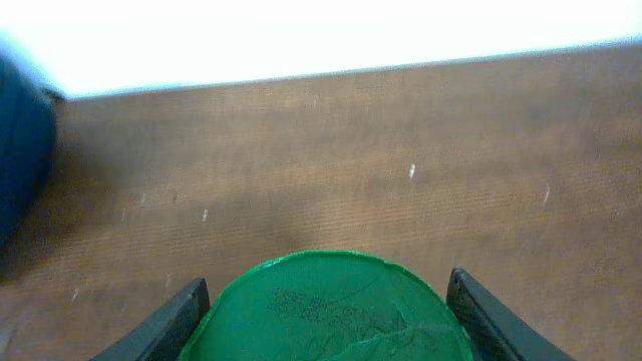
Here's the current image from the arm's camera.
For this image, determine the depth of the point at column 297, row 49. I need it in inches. Roughly 9.6 inches.
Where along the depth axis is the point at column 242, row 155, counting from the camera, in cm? Roughly 21.7 centimetres.
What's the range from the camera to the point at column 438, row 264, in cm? Roughly 17.7 centimetres.
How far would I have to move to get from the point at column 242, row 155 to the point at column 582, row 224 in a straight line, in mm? Roughly 212 millimetres.
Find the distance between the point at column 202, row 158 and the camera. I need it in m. Roughly 0.217 metres.
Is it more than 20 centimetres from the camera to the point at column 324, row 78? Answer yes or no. Yes.
